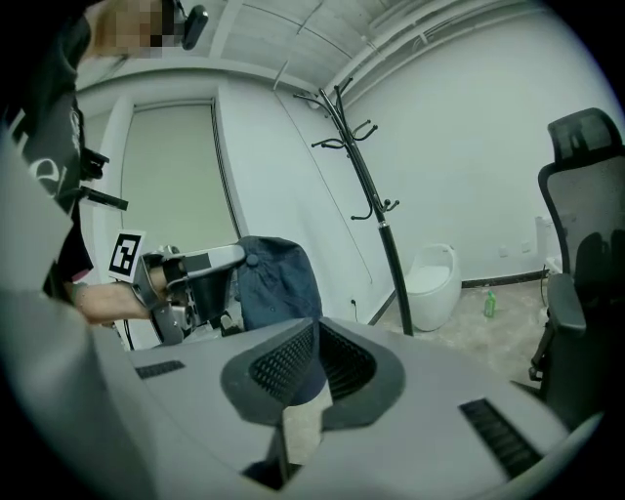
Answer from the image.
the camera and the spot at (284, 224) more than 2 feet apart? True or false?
True.
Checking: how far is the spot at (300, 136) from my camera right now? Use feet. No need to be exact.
About 4 feet.
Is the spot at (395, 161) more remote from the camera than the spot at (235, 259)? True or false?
True.
